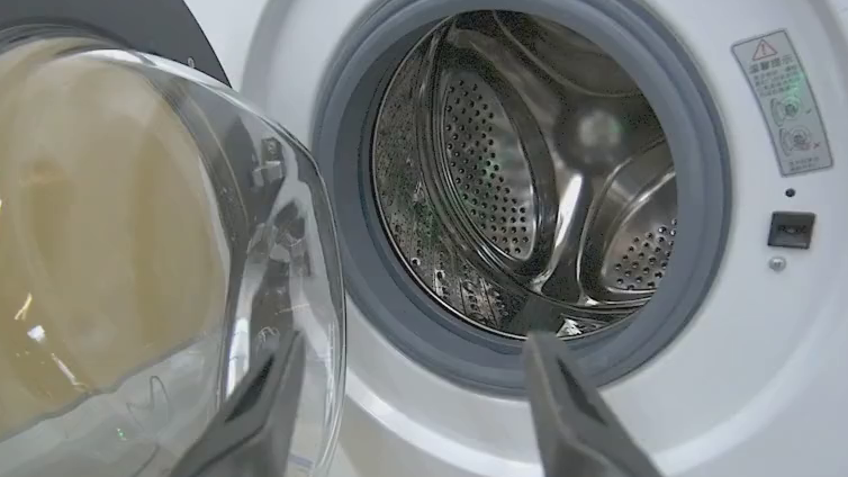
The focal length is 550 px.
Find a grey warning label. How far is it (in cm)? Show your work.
Position in the image: (772, 66)
Endpoints: (759, 36), (812, 170)
Size in the image = sqrt((812 - 759)^2 + (170 - 36)^2) = 144 px
Actual size: about 8.1 cm
Depth = focal length * actual size / size in the image = 550 * 8.1 / 144 = 30.9 cm
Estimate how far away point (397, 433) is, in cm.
56.7
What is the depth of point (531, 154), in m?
0.774
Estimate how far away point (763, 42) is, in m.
0.296
